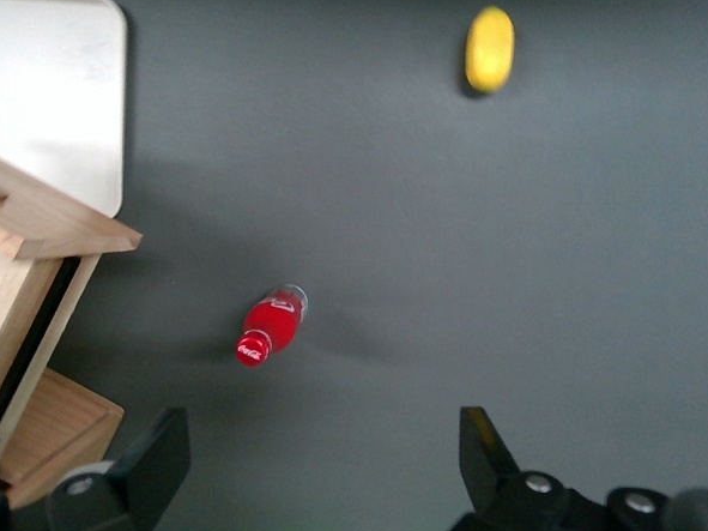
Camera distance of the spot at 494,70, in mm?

516 mm

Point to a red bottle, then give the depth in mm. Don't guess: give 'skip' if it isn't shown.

268,329, 441 mm

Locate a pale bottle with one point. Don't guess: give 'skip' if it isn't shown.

skip

